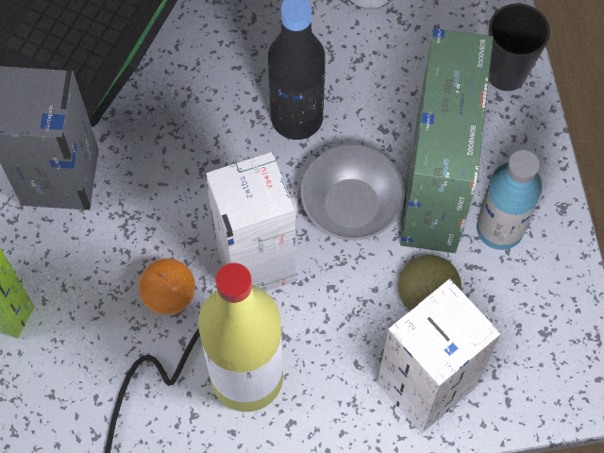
For this image, determine the depth of the bottle at (510,201). Use feet.
Roughly 4 feet
distance from camera to the bowl at (352,192), in feet?
Roughly 5 feet
Under 3 feet from the camera, the box at (446,140)? Answer yes or no.
No
What distance is pixel (50,43) from the camera at, in feet?
Roughly 5 feet
Give me the depth of pixel (2,124). Use feet.
Roughly 4 feet
Measure the straight-line distance from the box at (446,140) to pixel (332,37). Use feet.
Roughly 1 foot
